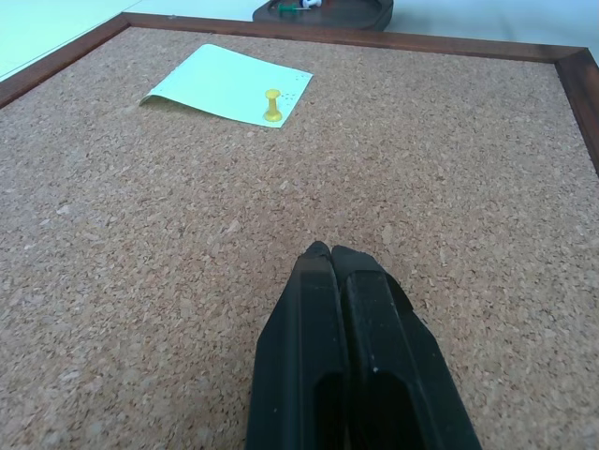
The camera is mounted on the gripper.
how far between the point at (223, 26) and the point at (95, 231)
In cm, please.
about 18 cm

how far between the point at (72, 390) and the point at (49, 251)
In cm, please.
about 5 cm

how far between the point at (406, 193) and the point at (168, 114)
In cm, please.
about 11 cm

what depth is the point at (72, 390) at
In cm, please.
about 9 cm

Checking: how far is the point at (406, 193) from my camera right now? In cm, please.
about 13 cm

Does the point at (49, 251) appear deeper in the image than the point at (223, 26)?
no

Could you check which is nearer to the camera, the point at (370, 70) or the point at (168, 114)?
the point at (168, 114)

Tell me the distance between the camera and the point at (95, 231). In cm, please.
about 12 cm

